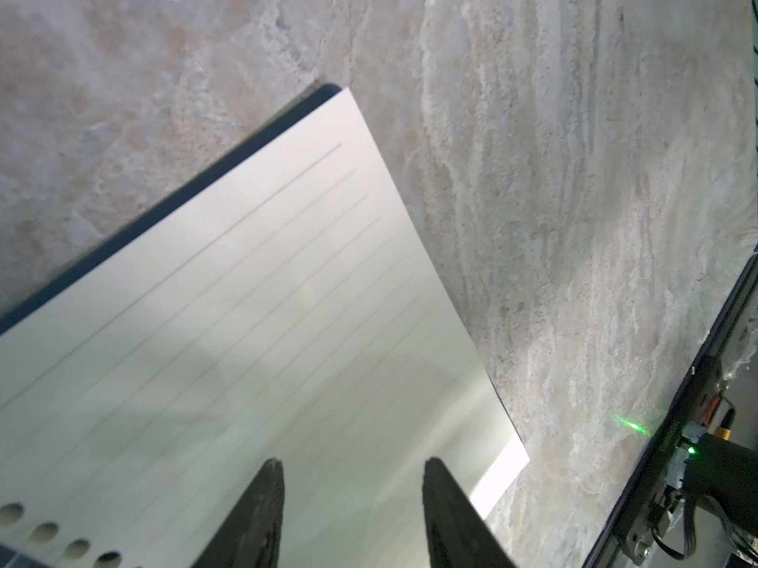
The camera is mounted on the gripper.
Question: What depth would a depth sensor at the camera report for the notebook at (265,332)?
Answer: 114 mm

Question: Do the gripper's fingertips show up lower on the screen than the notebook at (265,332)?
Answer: yes

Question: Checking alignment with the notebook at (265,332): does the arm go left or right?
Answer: left

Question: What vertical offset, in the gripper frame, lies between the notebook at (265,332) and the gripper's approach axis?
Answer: up 23 mm

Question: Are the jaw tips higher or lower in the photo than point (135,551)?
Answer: higher

